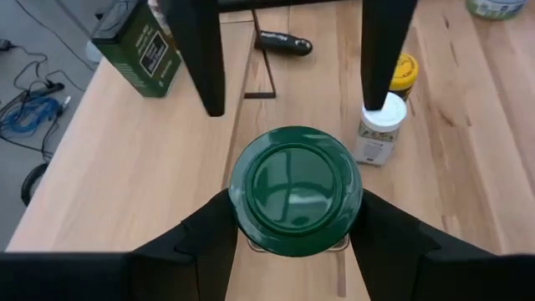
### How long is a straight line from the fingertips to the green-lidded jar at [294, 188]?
0.024 metres

